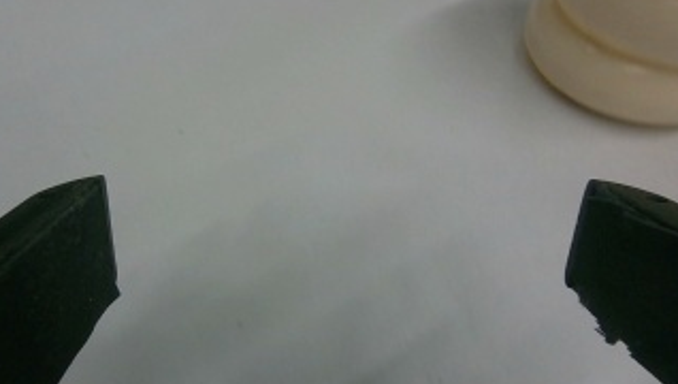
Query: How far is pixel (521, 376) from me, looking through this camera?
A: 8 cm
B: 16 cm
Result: B
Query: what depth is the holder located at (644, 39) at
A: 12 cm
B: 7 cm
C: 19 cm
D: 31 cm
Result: C
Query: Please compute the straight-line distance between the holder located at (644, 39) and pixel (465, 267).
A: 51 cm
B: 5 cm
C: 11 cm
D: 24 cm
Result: C
